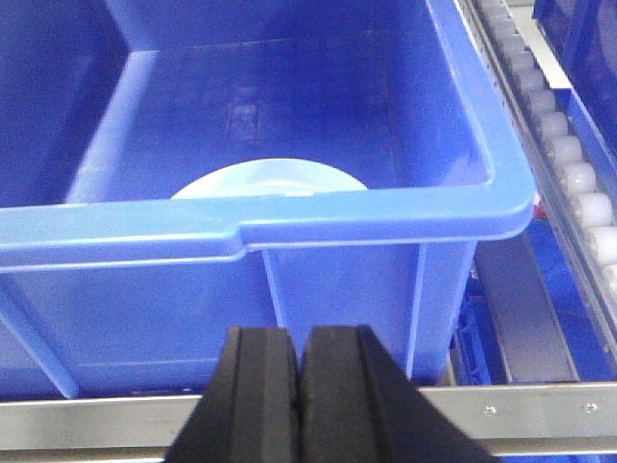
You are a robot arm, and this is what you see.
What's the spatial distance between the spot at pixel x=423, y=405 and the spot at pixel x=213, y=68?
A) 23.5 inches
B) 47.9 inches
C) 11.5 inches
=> A)
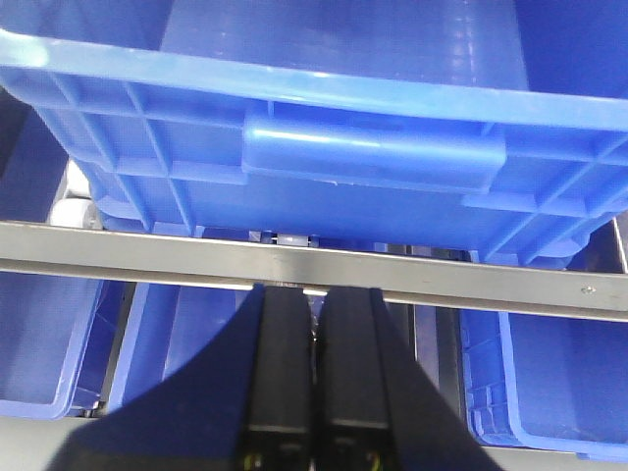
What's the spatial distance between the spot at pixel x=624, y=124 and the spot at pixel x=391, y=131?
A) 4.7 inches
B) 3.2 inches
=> B)
